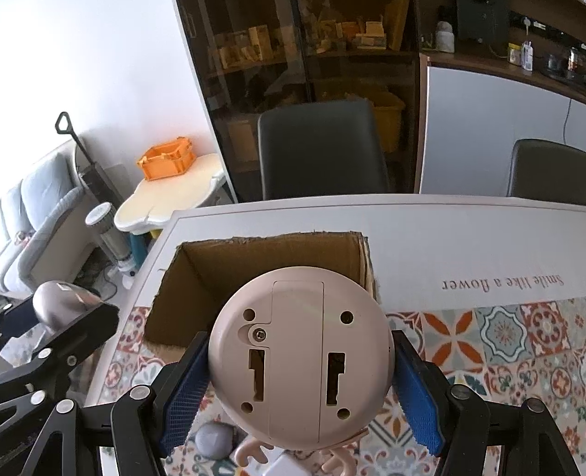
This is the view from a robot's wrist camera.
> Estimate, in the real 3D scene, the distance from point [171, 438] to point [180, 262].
Close to 30.8 cm.
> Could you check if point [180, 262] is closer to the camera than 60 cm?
yep
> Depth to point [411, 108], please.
The depth is 99.5 cm.
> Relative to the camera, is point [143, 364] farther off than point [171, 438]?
yep
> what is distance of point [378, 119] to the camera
Depth: 106.2 cm.
